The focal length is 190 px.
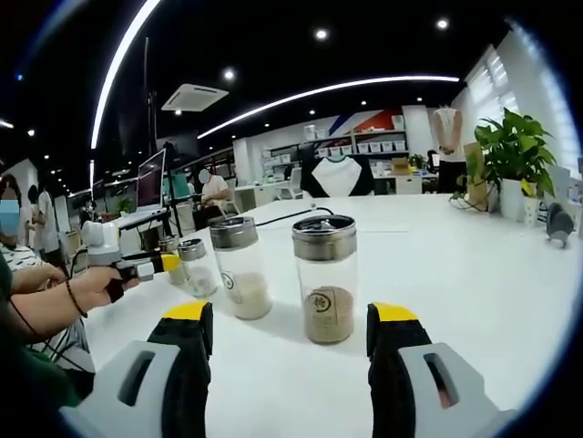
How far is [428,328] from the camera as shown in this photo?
0.139 metres

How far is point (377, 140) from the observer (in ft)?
13.974

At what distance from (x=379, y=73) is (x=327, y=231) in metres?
4.110

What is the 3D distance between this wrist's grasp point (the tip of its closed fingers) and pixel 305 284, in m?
0.028

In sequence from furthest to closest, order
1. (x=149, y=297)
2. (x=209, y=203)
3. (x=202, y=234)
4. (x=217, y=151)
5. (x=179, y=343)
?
(x=217, y=151), (x=209, y=203), (x=202, y=234), (x=149, y=297), (x=179, y=343)

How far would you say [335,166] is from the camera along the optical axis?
46.75 inches

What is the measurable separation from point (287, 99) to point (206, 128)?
2.344 meters

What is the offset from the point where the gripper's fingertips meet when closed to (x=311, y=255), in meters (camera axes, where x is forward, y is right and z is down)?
(0.016, 0.005, -0.028)

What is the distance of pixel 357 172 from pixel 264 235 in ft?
2.743

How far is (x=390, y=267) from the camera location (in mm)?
281

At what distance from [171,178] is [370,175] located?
176.9cm

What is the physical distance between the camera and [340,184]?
1.161 metres

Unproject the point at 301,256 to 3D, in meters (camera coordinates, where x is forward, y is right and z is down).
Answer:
(0.149, 0.010, 0.030)

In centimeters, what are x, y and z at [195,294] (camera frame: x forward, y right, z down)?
(26.9, -15.3, 12.2)

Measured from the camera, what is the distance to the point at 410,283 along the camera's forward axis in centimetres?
22.7

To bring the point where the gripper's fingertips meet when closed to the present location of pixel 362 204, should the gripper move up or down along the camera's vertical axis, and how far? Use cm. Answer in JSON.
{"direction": "up", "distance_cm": 11.8}

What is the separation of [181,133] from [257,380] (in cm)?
227.4

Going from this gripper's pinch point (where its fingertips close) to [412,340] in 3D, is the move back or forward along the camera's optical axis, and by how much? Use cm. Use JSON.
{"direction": "back", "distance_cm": 6.8}

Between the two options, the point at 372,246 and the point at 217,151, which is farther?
the point at 217,151

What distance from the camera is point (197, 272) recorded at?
260 mm

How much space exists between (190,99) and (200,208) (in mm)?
1935

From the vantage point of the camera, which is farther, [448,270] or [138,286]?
[138,286]

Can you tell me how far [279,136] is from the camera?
5.581m

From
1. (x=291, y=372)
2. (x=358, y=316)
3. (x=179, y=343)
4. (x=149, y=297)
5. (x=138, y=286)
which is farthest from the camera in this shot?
(x=138, y=286)

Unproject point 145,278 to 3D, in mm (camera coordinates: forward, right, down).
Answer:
(247, -244, 101)

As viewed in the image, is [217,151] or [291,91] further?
[217,151]

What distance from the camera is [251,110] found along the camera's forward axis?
3.863m
